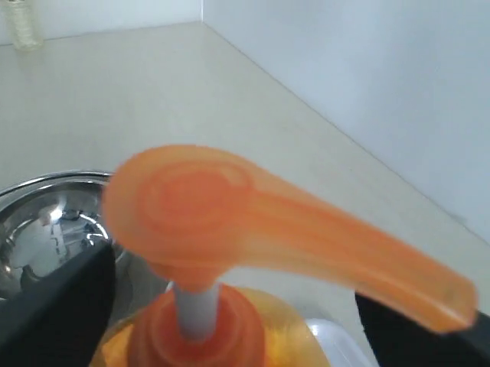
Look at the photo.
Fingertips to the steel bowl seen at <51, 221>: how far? 30.5cm
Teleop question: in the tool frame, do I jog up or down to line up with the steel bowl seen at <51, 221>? down
